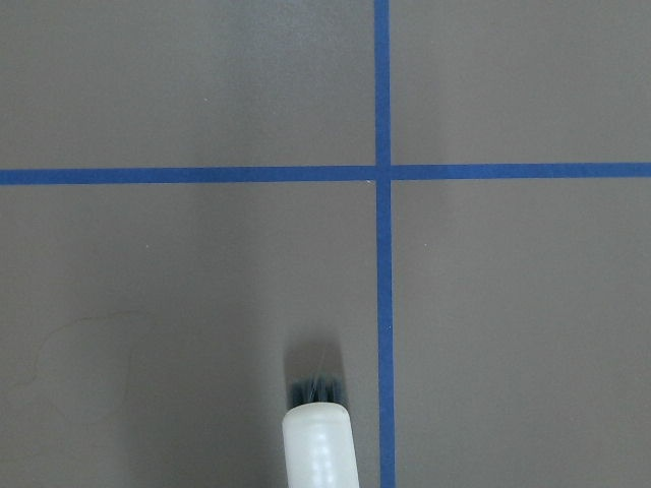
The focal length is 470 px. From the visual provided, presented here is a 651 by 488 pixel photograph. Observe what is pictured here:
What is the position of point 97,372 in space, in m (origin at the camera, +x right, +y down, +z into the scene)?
(-0.148, 0.084, 0.304)

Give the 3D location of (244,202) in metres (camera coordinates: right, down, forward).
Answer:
(-0.053, -0.026, 0.306)

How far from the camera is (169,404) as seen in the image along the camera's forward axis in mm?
306

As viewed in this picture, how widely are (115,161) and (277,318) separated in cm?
14.6

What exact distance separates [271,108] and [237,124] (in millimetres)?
24

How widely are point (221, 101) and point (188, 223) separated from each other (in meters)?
0.08

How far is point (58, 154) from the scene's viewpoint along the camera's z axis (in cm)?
30.1

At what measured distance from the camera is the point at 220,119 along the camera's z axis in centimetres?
30.5

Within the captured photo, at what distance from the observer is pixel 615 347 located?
1.036 feet

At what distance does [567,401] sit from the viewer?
315mm

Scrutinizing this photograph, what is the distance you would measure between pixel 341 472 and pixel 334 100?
0.22 metres

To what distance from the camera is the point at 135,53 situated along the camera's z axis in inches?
11.90

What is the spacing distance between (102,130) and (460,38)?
24.1 cm

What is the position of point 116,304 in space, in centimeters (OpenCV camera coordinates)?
(-13.6, 4.0, 30.4)

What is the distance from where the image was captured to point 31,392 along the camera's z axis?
11.89 inches

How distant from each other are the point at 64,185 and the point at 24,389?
0.13 m

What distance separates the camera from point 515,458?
31.4cm

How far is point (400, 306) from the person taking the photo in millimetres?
310
